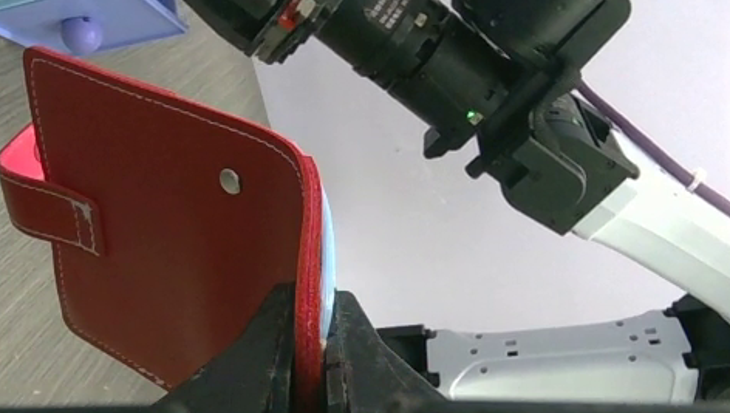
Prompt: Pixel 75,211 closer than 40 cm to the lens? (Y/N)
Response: Y

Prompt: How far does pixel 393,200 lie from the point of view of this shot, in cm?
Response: Close to 80.9 cm.

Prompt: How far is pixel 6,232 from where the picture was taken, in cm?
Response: About 29.1 cm from the camera.

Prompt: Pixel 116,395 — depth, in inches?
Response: Roughly 14.0 in from the viewpoint.

